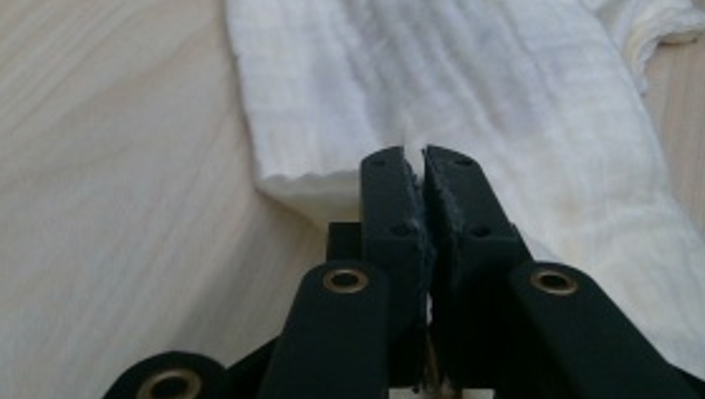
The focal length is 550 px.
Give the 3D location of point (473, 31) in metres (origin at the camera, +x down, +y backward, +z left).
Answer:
(-0.042, -0.133, -0.030)

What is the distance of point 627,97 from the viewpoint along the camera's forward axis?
0.129 metres

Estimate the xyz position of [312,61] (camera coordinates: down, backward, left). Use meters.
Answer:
(-0.040, -0.157, 0.012)

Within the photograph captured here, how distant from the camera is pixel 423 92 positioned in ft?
0.432

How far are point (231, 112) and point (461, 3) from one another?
0.224 feet

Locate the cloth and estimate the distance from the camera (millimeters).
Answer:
(438, 18), 144 millimeters

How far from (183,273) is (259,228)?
0.020 m

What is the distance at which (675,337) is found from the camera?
10.5 centimetres

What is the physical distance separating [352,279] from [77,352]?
75 millimetres

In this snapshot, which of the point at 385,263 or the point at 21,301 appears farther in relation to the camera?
the point at 21,301

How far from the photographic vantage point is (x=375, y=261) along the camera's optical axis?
0.079 metres

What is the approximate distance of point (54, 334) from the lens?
11.8cm

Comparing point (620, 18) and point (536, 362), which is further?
point (620, 18)

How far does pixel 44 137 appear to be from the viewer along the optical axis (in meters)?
0.136

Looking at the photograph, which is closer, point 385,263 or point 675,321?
point 385,263

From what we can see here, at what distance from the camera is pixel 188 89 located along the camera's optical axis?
149 mm

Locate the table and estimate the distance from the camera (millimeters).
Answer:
(21, 109), 138 millimeters

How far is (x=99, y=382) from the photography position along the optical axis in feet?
0.380
